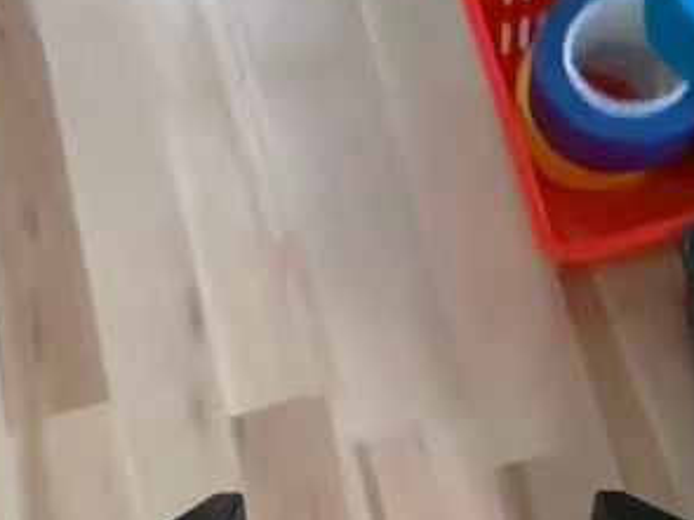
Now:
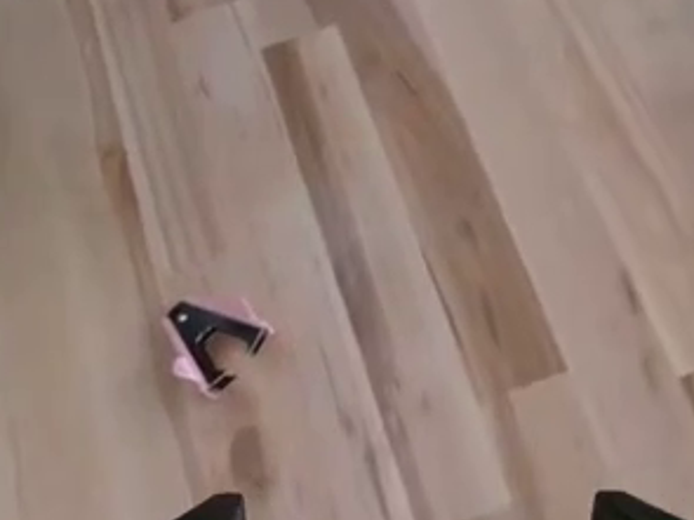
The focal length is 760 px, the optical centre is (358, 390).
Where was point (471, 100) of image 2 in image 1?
[65, 55]
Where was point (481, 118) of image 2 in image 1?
[71, 80]
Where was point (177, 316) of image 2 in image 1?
out of view
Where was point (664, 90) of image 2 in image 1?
[283, 60]
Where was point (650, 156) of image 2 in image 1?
[251, 142]
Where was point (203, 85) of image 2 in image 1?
out of view
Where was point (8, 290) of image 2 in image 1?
out of view
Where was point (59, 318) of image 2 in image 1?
out of view
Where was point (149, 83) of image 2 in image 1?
out of view
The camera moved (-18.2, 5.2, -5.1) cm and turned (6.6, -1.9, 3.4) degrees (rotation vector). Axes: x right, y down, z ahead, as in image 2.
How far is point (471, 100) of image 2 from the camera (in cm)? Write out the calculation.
In image 1: (65, 55)
Lens distortion: small
Without the rotation = (65, 55) rotated by (-6.6, 1.9, -3.4) degrees = (89, 174)
Disparity in x = 89 - 471 = -382 px
Pixels from centre = 89 - 358 = -269 px
Depth = (focal length * move right - pixels from centre * move ahead) / disparity = (760 * (-18.2) - (-269) * (-5.1)) / (-382) = (-13832 - 1371.9) / (-382) = -15203.9 / (-382) = 39.8 cm
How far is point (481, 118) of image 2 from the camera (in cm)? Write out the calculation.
In image 1: (71, 80)
Lens distortion: small
Without the rotation = (71, 80) rotated by (-6.6, 1.9, -3.4) degrees = (95, 197)
Disparity in x = 95 - 481 = -386 px
Pixels from centre = 95 - 358 = -263 px
Depth = (focal length * move right - pixels from centre * move ahead) / disparity = (760 * (-18.2) - (-263) * (-5.1)) / (-386) = (-13832 - 1341.3) / (-386) = -15173.3 / (-386) = 39.3 cm
